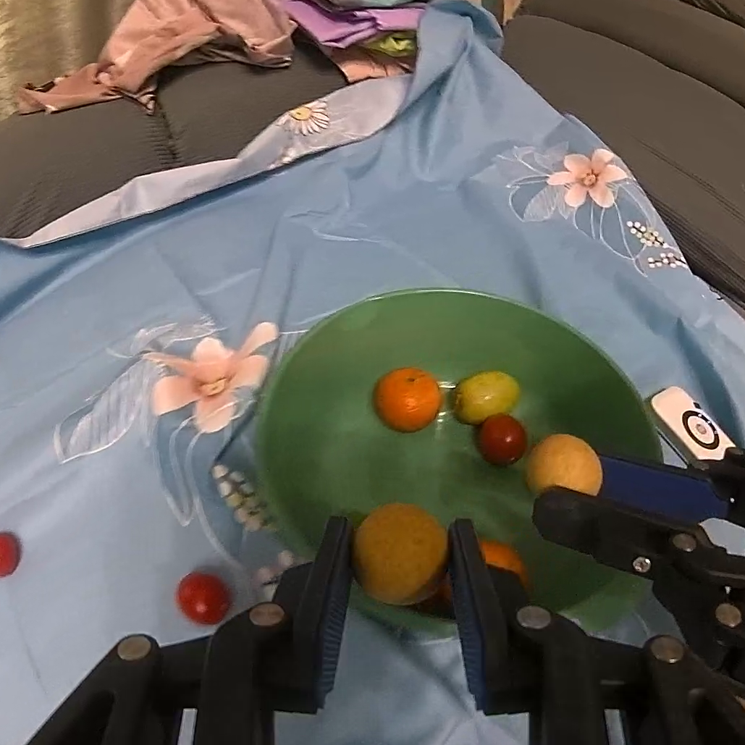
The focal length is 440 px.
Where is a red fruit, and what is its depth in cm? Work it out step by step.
Position in the image: (499, 435)
Endpoints: (490, 417), (513, 462)
Span in pixels = sqrt((513 - 490)^2 + (462 - 417)^2) = 51 px
Physical span ≈ 3.2 cm
Distance from the camera = focal length * physical span / span in pixels = 440 * 3.2 / 51 = 27.6 cm
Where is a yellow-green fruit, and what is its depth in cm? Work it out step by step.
Position in the image: (483, 396)
Endpoints: (454, 408), (517, 383)
Span in pixels = sqrt((517 - 454)^2 + (408 - 383)^2) = 68 px
Physical span ≈ 4.6 cm
Distance from the camera = focal length * physical span / span in pixels = 440 * 4.6 / 68 = 29.8 cm
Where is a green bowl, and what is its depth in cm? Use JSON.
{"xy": [326, 455], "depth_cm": 26.3}
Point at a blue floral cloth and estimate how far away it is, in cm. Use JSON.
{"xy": [64, 389], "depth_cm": 27.7}
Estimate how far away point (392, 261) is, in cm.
41.8
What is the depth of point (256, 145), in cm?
43.3
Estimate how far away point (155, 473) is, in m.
0.251
